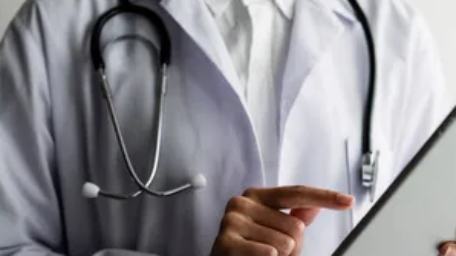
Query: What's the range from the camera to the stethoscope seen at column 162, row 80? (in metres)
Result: around 1.25 m
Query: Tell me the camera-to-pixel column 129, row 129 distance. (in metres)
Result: around 1.26 m
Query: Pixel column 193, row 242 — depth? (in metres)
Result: around 1.25 m
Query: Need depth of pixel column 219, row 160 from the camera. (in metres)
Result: around 1.25 m
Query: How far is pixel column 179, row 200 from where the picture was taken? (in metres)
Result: around 1.25 m
